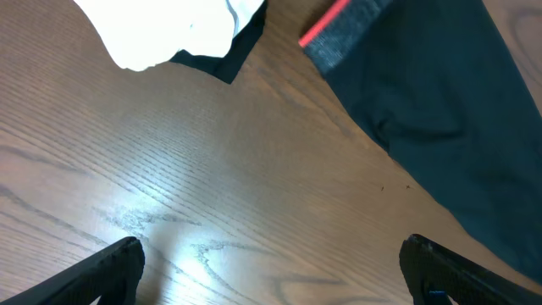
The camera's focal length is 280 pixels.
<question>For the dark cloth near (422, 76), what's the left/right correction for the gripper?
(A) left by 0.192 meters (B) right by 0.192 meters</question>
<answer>B</answer>
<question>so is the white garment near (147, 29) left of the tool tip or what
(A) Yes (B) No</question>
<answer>A</answer>
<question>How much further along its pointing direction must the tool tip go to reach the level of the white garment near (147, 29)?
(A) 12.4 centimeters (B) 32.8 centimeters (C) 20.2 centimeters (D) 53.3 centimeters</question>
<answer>C</answer>
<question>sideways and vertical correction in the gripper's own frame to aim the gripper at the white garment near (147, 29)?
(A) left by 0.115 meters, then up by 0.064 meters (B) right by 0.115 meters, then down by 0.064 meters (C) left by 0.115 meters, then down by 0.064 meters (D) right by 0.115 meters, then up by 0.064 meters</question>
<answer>A</answer>
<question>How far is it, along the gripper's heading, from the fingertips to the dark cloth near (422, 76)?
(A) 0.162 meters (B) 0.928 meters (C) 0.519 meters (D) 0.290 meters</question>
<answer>D</answer>
